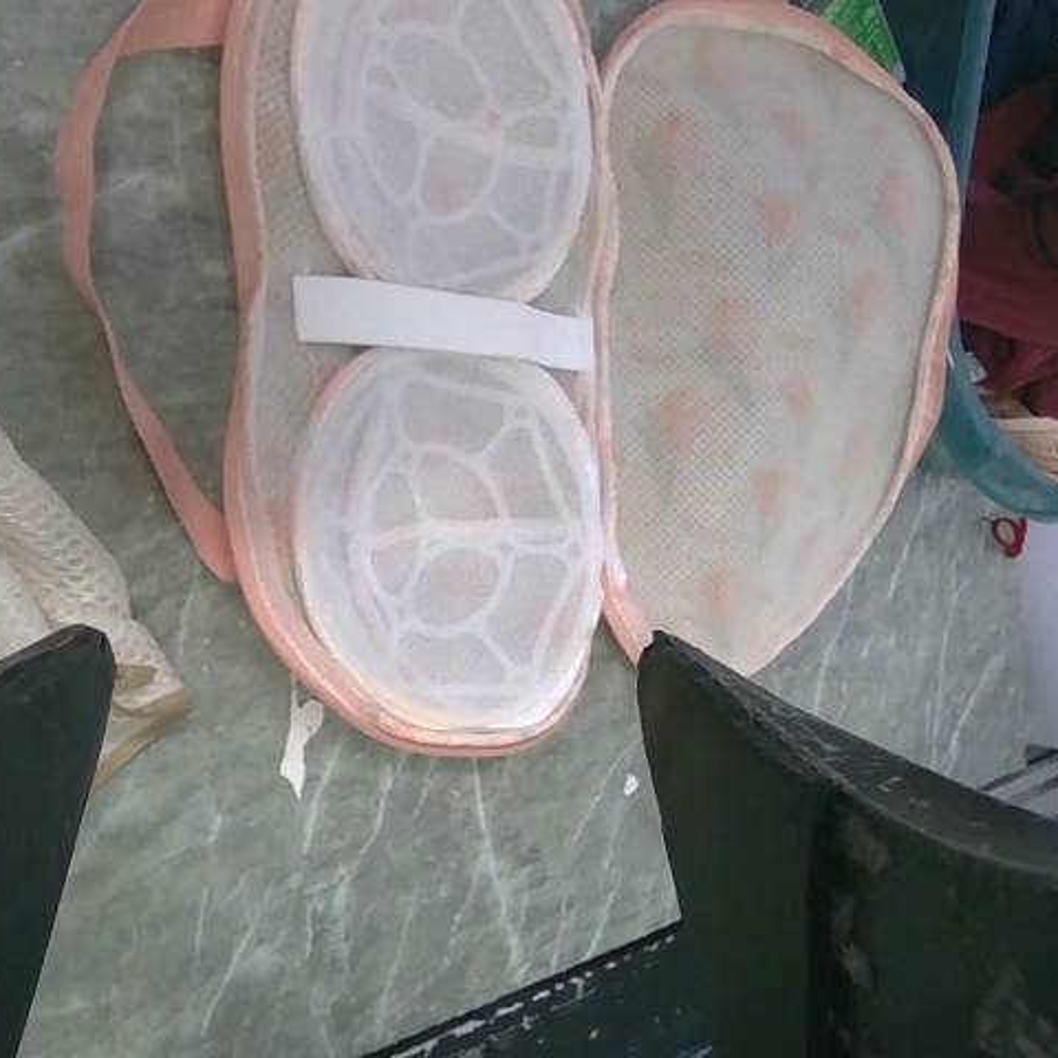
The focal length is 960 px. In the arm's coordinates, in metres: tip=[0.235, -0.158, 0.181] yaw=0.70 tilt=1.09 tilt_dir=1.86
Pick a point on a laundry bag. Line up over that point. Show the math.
Laundry bag: pixel (596, 265)
Going straight down, the gripper lands at: (44, 618)
Error right in the image ~ 0.205 m
Error up in the image ~ 0.144 m
Image right, in the arm's axes = (cos(yaw), sin(yaw)) = (cos(0.70), sin(0.70)) = (0.765, 0.644)
Image up, in the arm's axes = (-sin(yaw), cos(yaw)) = (-0.644, 0.765)
Move = error right * image right + error up * image up = 0.205 * (0.765, 0.644) + 0.144 * (-0.644, 0.765) = (0.064, 0.242) m
New position = tip + move = (0.235, -0.158) + (0.064, 0.242) = (0.299, 0.084) m
Length of the move = sqrt(0.064**2 + 0.242**2) = 0.250 m
Already lined up (within 0.02 m)? 0.250 >= 0.02, so no
